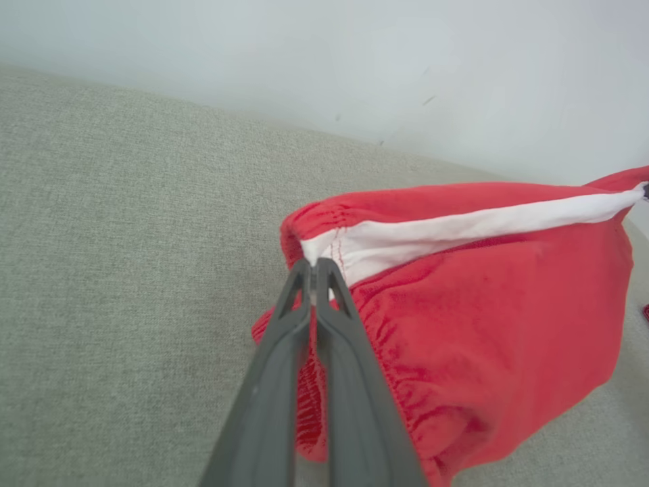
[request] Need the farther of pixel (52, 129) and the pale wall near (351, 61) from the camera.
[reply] the pale wall near (351, 61)
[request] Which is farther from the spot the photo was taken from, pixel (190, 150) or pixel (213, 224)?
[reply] pixel (190, 150)
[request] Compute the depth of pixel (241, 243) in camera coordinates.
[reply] 0.194m
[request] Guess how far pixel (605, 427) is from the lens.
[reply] 0.235m
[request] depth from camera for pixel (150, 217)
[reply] 0.181m
